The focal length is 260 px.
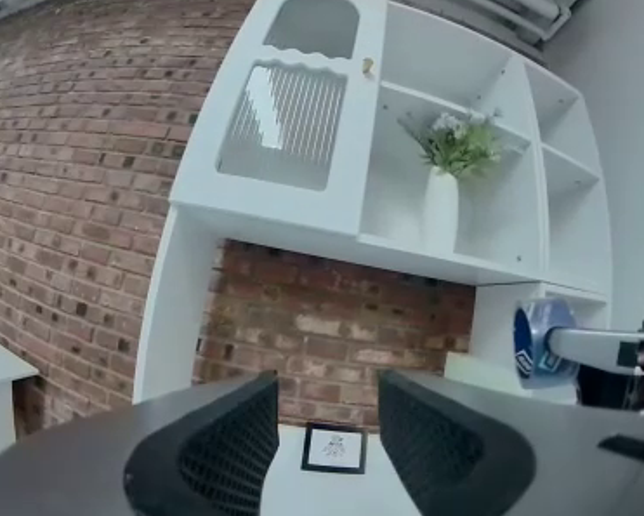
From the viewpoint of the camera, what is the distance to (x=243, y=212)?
15.17 inches

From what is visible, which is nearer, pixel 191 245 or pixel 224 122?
pixel 224 122

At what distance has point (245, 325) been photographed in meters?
0.689

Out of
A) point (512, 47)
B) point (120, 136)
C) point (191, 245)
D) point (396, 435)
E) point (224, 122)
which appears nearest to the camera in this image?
point (396, 435)

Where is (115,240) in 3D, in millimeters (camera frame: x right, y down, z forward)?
(-621, -44, 676)

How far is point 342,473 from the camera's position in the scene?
539mm

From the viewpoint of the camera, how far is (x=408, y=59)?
2.151ft

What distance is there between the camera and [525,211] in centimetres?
50.4

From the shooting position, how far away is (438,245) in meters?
0.485

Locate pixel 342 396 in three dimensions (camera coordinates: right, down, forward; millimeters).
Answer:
(57, 390, 694)

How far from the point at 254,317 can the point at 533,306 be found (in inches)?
24.64

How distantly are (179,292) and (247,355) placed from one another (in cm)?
30.5

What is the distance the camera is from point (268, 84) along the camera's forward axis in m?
0.423

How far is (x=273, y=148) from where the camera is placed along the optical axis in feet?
1.340

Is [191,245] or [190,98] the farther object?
[190,98]

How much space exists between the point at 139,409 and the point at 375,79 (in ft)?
1.835

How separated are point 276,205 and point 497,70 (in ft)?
2.653

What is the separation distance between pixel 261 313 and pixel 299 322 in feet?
0.346

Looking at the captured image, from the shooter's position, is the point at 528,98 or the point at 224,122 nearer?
the point at 224,122

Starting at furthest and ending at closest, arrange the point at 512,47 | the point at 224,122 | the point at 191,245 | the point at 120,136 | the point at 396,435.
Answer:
the point at 512,47
the point at 120,136
the point at 191,245
the point at 224,122
the point at 396,435

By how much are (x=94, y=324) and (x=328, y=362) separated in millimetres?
705

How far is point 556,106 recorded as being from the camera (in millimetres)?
633

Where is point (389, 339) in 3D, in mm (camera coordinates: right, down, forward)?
(191, 234, 723)
